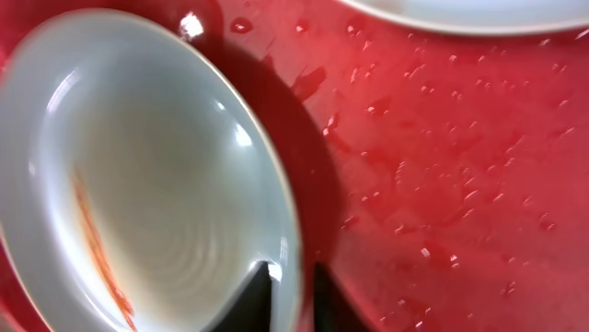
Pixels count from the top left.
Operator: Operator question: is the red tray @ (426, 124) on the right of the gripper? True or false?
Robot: true
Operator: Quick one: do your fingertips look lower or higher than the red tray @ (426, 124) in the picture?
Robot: lower
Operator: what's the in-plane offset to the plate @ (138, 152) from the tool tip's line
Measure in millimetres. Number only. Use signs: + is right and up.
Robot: -63, +25
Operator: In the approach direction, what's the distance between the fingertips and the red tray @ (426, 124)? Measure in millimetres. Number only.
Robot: 25
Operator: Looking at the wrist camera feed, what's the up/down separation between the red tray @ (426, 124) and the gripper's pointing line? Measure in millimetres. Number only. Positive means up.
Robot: +42
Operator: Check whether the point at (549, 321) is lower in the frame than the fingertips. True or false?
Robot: true
